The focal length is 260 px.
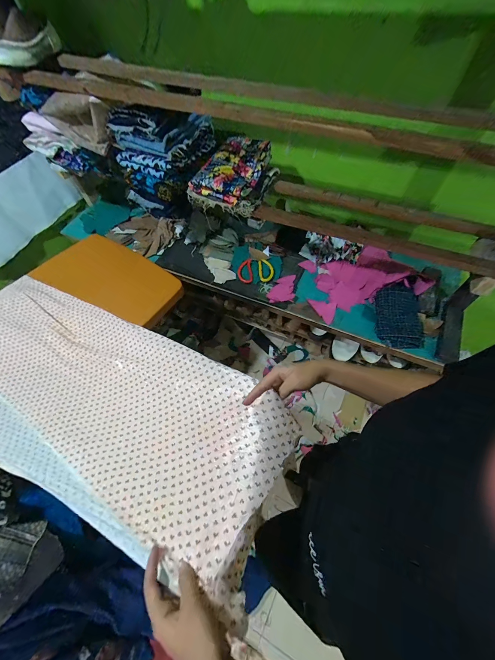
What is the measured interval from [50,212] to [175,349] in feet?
3.72

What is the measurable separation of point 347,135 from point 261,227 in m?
0.54

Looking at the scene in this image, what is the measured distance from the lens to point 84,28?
845mm

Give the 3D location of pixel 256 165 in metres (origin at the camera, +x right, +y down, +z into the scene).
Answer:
(0.028, -0.506, 0.811)

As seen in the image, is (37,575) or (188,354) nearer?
(188,354)

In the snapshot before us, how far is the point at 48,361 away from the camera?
69.3cm

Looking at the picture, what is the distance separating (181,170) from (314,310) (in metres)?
0.60

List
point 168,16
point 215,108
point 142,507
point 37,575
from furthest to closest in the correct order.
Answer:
1. point 168,16
2. point 37,575
3. point 215,108
4. point 142,507

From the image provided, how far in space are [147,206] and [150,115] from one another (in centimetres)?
23.5

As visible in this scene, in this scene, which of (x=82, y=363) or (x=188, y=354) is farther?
(x=82, y=363)

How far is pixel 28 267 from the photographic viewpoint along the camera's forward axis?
1.09 m

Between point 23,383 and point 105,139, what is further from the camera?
point 105,139

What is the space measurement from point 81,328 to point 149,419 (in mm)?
381

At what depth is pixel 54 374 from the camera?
2.189ft

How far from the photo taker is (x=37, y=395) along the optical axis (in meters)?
0.63

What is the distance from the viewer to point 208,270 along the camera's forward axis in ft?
3.26

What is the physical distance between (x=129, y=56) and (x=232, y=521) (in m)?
1.41

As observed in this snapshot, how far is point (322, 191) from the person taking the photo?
0.84 m

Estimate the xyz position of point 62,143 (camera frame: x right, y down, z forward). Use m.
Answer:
(-0.618, -0.622, 0.877)

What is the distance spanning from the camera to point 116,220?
45.96 inches

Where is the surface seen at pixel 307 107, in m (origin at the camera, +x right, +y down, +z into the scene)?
(0.154, -0.568, 0.672)

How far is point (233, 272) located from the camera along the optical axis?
3.170 ft

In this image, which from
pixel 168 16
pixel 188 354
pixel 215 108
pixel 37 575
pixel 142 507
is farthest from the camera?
pixel 168 16
